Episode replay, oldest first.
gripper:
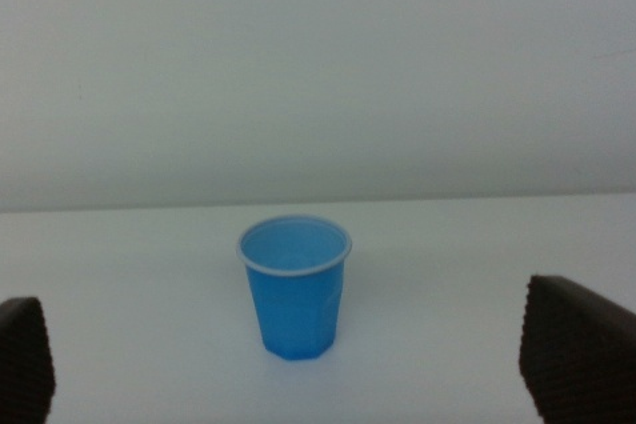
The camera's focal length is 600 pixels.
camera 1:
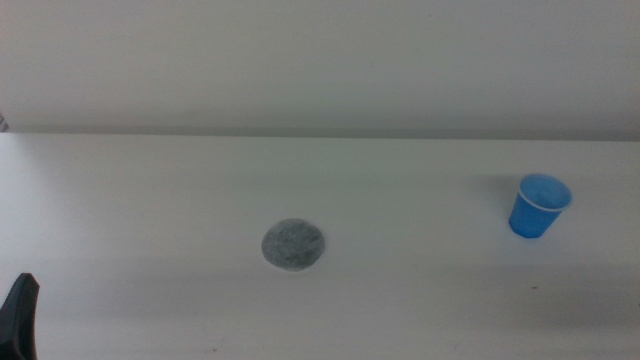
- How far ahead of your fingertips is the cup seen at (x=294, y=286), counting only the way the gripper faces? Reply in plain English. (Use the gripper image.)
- It's 20.3 cm.
